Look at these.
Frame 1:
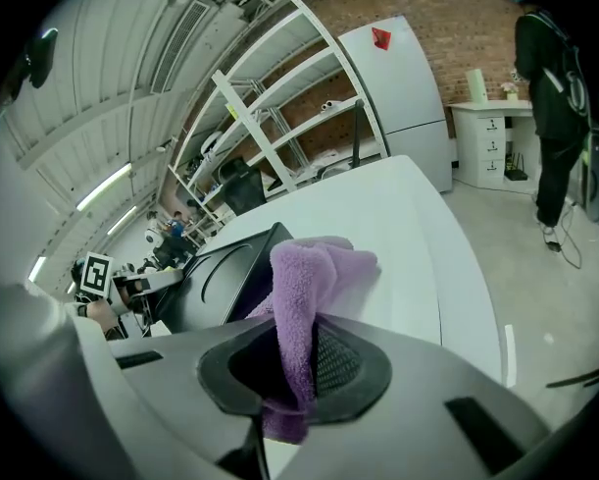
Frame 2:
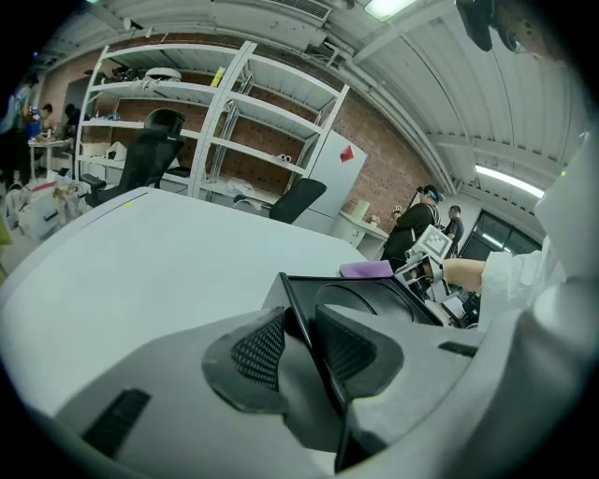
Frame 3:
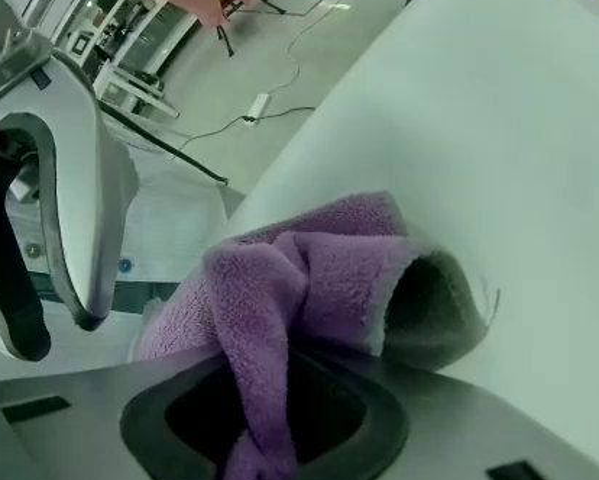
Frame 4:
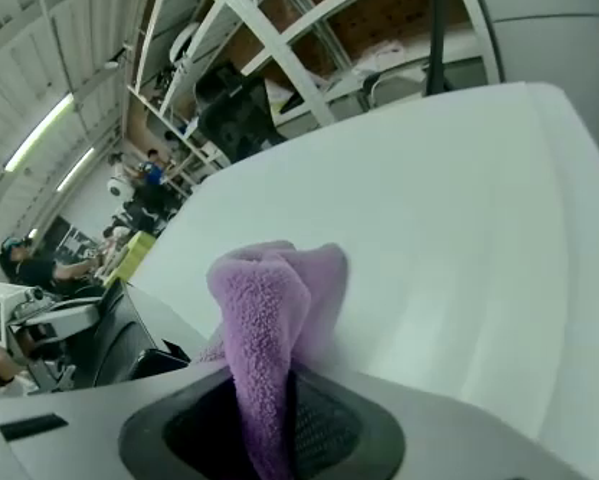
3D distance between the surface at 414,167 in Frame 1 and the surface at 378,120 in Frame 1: 1.074 m
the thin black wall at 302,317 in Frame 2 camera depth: 0.101 m
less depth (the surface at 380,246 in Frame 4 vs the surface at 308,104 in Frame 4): the surface at 380,246 in Frame 4
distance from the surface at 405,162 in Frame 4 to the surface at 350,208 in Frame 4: 0.069 m
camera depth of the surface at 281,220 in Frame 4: 0.258 m
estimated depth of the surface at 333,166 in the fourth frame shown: 0.260 m
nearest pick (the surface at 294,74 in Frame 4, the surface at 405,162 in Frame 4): the surface at 405,162 in Frame 4
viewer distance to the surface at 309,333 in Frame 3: 0.092 m
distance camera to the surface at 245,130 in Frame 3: 1.098 m
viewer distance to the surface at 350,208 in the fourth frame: 0.202 m
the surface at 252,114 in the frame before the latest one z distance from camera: 1.078 m
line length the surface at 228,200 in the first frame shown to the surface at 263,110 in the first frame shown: 1.250 m
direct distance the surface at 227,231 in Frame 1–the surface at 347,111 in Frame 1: 1.769 m
